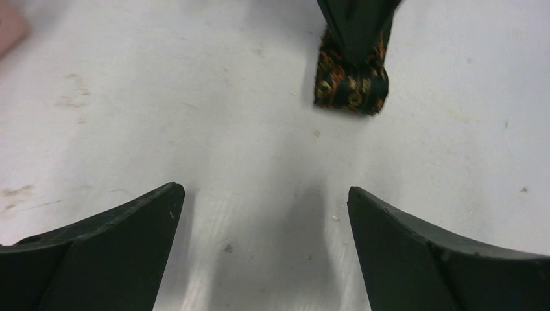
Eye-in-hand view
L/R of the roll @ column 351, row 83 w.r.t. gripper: Right
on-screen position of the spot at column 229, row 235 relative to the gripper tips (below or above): Below
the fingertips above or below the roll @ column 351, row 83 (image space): Below
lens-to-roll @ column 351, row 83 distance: 17 cm
